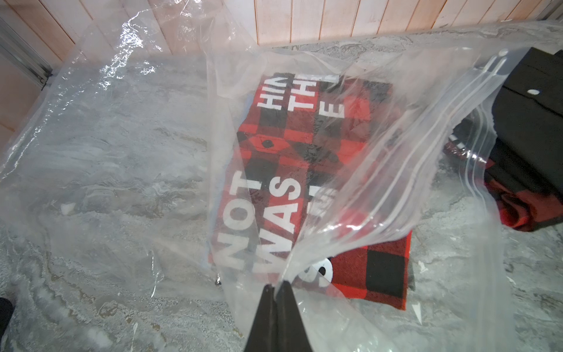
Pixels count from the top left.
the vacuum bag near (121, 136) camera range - 338 millimetres.
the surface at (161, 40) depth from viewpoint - 417 millimetres.
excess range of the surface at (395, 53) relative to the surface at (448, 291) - 176 millimetres.
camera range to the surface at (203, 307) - 231 millimetres.
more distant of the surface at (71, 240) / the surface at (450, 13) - The surface at (450, 13).
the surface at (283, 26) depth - 435 millimetres.
